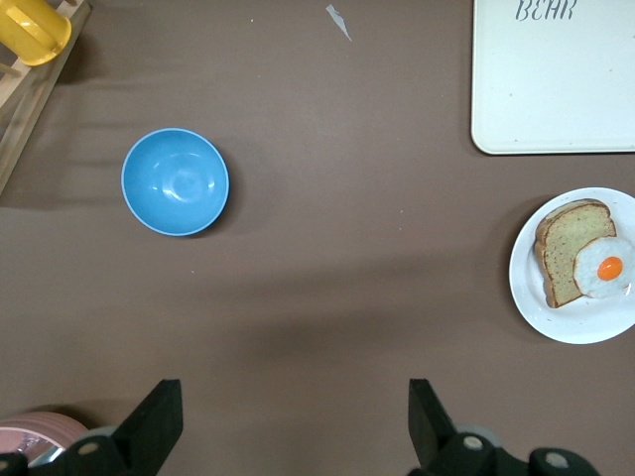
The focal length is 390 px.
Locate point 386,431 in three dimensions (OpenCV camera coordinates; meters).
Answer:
(0.100, 0.287, 0.579)

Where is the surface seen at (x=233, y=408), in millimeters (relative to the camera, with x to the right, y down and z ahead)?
(-130, 247, 570)

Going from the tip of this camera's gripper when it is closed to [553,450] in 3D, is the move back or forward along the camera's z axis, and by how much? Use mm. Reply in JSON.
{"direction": "back", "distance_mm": 67}

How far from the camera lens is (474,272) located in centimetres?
55.5

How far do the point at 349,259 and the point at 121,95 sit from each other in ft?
1.258

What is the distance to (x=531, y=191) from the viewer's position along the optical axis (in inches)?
21.41

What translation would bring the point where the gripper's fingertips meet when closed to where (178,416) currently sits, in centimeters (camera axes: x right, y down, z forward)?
(-4.5, 0.5, -1.6)

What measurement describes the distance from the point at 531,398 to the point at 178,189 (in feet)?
1.980

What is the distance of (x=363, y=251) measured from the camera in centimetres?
54.7

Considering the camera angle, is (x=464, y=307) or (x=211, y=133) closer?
(x=211, y=133)

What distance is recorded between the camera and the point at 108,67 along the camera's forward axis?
511mm

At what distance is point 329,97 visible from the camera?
0.522m

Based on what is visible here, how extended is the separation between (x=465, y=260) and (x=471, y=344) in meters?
0.127

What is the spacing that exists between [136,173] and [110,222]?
92mm

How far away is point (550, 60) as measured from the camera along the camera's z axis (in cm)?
52.2

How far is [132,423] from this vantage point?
0.117 m

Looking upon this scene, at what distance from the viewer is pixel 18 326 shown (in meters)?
0.549

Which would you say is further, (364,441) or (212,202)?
(364,441)

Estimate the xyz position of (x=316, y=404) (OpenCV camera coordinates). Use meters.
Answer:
(-0.007, 0.241, 0.572)

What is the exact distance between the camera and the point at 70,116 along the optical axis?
20.36 inches

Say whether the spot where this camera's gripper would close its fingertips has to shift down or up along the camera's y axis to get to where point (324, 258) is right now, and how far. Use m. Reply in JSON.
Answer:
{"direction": "up", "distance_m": 0.040}

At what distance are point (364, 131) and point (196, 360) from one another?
40.7cm

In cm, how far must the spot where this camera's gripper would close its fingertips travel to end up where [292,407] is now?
44.8

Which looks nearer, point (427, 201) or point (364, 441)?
point (427, 201)

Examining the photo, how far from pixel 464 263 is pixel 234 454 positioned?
0.448 metres
